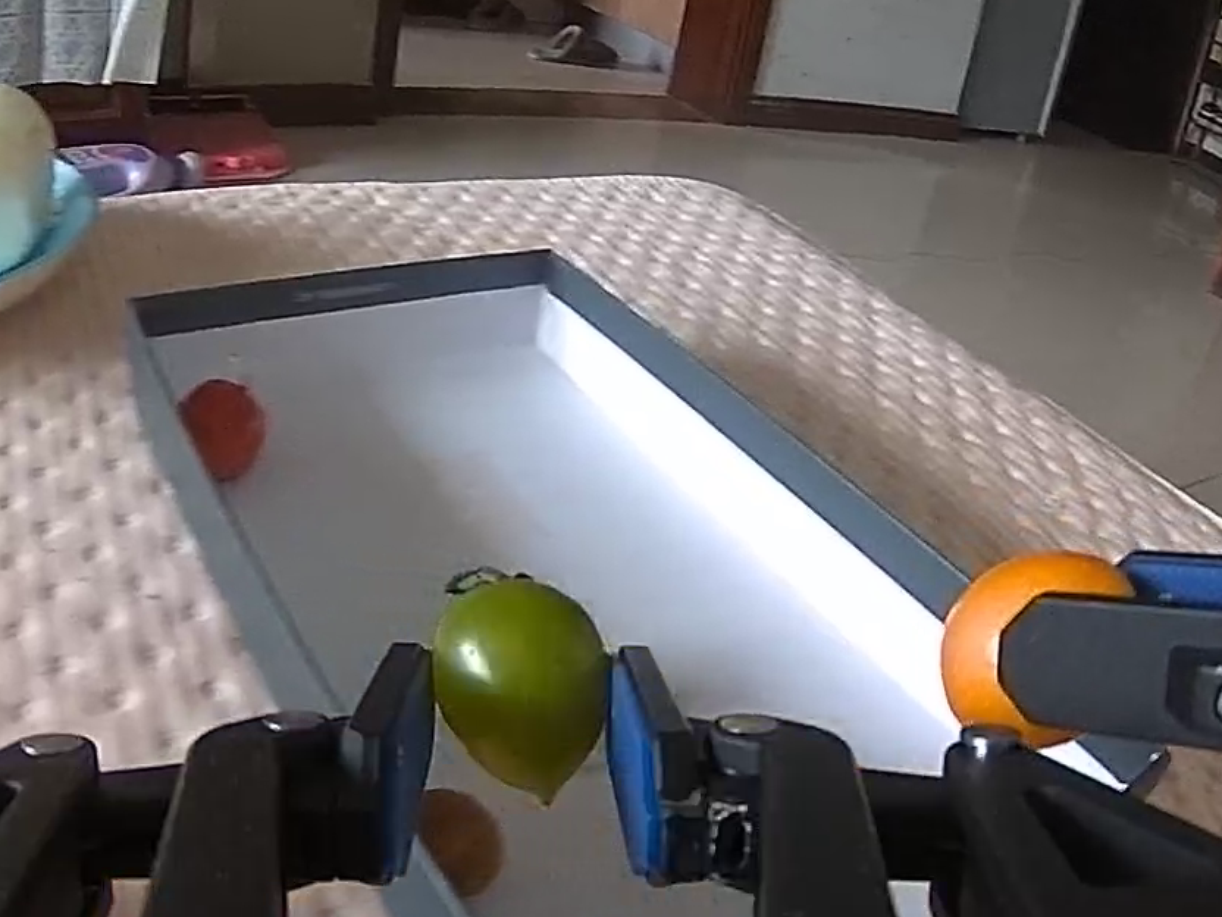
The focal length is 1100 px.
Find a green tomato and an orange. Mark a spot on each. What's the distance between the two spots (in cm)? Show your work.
Green tomato: at (520, 704), depth ≈ 14.4 cm
Orange: at (978, 635), depth ≈ 15.4 cm
Difference across the image ≈ 7.0 cm
Depth difference = 15.4 − 14.4 = 1.0 cm
Total distance = √(difference across the image² + depth difference²) = √(7.0² + 1.0²) = 7.1 cm
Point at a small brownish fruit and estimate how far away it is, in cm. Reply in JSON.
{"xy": [463, 838], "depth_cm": 22.0}
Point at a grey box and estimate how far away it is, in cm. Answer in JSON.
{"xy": [288, 626], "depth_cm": 23.6}
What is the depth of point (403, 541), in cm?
33.4
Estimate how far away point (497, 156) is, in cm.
234.0
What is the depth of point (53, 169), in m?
0.475
